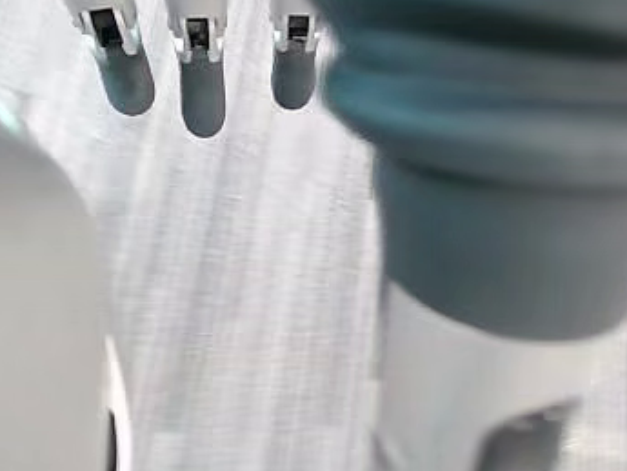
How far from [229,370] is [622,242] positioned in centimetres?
41.4

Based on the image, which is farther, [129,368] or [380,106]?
[129,368]

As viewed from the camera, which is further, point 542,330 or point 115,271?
point 115,271

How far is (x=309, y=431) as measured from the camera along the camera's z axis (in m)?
0.48

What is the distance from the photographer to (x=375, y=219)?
548 mm

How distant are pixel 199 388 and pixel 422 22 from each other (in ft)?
1.39

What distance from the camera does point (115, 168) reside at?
1.368 ft

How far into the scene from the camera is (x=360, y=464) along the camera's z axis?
509 mm

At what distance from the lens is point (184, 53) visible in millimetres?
163

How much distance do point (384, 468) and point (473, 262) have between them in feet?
0.23

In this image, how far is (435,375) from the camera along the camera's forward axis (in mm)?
86

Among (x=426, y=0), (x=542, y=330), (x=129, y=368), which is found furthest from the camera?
(x=129, y=368)

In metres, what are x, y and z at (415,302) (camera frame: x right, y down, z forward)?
(0.013, 0.009, 0.076)

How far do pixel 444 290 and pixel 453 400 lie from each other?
0.96 inches

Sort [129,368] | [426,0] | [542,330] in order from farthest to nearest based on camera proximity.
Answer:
[129,368], [542,330], [426,0]

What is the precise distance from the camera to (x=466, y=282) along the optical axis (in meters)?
0.07

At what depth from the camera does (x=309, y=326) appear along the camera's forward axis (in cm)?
49.6

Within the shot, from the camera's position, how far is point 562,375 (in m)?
0.09

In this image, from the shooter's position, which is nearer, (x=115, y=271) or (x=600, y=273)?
(x=600, y=273)

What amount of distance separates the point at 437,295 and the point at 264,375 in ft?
1.36

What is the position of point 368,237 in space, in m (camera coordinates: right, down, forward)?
(0.050, 0.001, 0.541)

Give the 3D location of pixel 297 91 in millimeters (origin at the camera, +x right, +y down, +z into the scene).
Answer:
(-5, -45, 169)

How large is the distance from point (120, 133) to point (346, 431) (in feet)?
1.06
